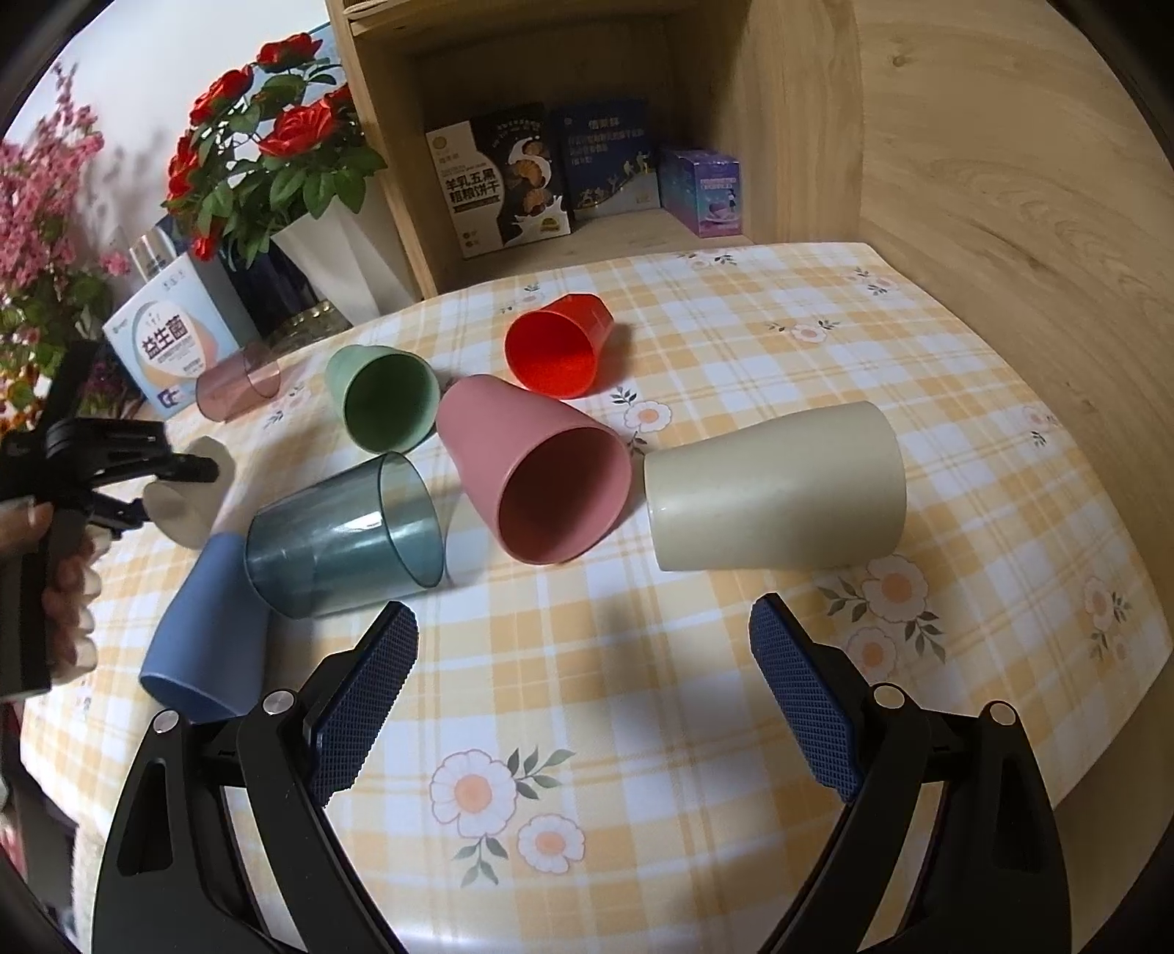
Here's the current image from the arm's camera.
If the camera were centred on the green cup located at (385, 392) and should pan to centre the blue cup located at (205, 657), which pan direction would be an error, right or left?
Right.
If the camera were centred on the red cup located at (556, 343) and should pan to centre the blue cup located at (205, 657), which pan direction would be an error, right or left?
Right.
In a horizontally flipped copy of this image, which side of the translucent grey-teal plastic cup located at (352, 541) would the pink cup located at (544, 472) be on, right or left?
Left.
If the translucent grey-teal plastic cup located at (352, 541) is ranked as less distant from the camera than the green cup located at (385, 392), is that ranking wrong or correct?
Correct.
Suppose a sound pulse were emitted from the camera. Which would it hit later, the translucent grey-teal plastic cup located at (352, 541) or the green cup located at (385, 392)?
The green cup.
